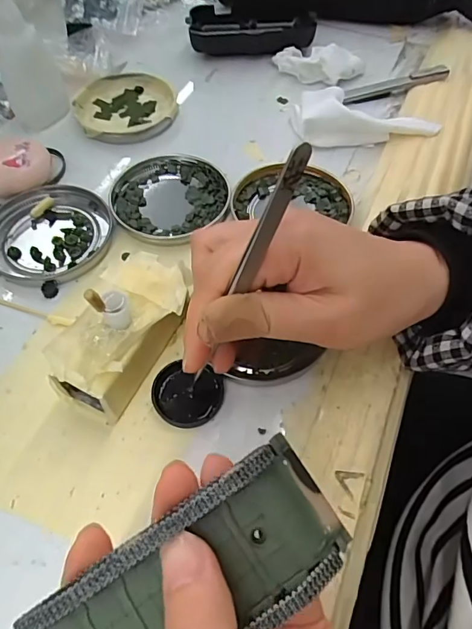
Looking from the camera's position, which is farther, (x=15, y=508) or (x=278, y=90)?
(x=278, y=90)

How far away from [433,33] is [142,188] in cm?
34.1

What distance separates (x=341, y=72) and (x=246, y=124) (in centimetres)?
9.6

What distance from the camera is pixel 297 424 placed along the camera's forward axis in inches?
9.25

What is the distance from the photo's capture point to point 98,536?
0.508 ft

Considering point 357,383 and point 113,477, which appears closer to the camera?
point 113,477

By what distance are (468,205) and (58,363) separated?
0.666 feet

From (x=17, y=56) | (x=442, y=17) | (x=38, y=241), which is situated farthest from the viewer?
(x=442, y=17)

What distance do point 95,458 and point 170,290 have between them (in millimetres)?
90

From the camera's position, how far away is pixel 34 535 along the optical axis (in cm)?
20.7

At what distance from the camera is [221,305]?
193 millimetres

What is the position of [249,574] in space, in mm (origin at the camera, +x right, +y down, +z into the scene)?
(4, 79, 142)

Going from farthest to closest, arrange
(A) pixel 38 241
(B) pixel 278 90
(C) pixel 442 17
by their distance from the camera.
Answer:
(C) pixel 442 17 > (B) pixel 278 90 > (A) pixel 38 241

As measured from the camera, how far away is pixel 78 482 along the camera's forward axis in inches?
8.69

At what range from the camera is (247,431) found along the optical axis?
0.232 metres

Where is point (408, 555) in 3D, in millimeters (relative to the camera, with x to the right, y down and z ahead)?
(123, 172, 332)

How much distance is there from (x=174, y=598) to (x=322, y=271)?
0.131m

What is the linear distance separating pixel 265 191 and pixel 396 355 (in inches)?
5.69

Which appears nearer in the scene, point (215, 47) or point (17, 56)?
point (17, 56)

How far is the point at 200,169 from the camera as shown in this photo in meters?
0.332

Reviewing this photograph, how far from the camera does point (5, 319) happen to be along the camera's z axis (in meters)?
0.268

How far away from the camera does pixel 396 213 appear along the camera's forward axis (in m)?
0.255

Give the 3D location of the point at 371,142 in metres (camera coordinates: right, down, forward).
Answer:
(0.102, -0.130, 0.351)
